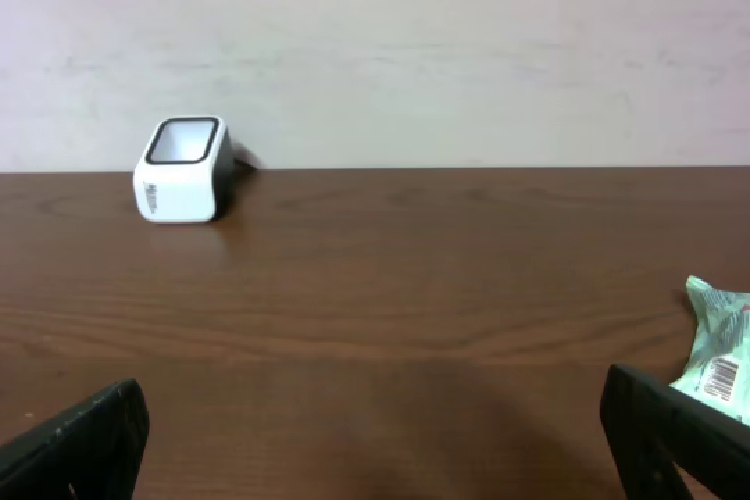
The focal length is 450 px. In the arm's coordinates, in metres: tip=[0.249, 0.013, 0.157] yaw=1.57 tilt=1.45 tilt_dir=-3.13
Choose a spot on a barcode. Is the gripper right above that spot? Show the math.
Barcode: at (721, 375)
Where the gripper would land: below the picture
Gap right in the picture ≈ 0.204 m
Gap up in the picture ≈ 0.126 m
Picture right, in the arm's axes = (cos(yaw), sin(yaw)) = (cos(1.57), sin(1.57)) = (0.001, 1.000)
Picture up, in the arm's axes = (-sin(yaw), cos(yaw)) = (-1.000, 0.001)
Move = gap right × picture right + gap up × picture up = 0.204 × (0.001, 1.000) + 0.126 × (-1.000, 0.001) = (-0.126, 0.204) m
New position = tip + move = (0.249, 0.013) + (-0.126, 0.204) = (0.123, 0.217) m
Length of the move = √((-0.126)² + 0.204²) = 0.240 m
Lined up (within 0.02 m)? 0.240 ≥ 0.02, so no
